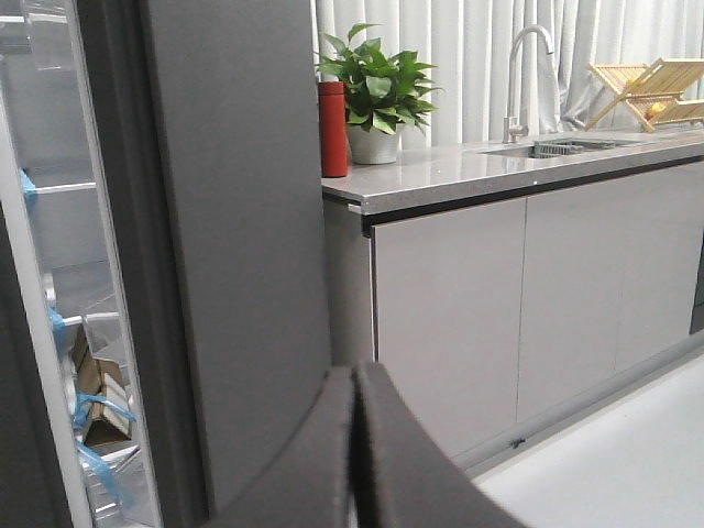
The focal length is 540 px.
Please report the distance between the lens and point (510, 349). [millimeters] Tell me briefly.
Roughly 1476 mm.
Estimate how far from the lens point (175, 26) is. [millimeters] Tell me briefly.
About 727 mm.
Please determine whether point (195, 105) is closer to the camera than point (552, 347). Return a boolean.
true
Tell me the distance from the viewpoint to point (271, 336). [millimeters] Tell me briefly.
Roughly 973 mm.
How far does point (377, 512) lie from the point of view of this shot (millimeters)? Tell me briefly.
Maybe 68 mm.
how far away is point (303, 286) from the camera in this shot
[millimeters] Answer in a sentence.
It's about 1033 mm away.
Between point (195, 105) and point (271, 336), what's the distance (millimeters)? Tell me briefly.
422 mm or so.
